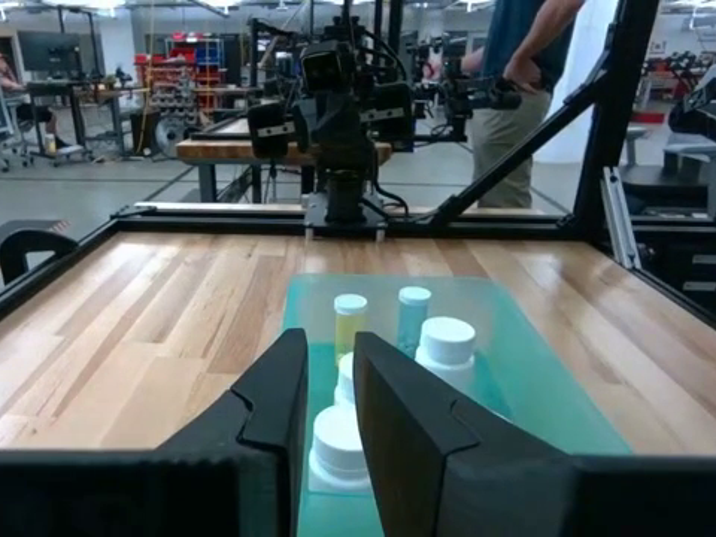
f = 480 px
The TCP must translate sideways to align with the white cap at <446, 342>, by 0.096 m right.
The TCP must translate sideways to align with the round cap at <337, 445>, by 0.013 m right.
The TCP must translate sideways to align with the bottle at <413, 296>, by 0.095 m right.
To bring the jaws onto the round cap at <337, 445> vertically in the wrist view, the gripper should travel 0.105 m down.
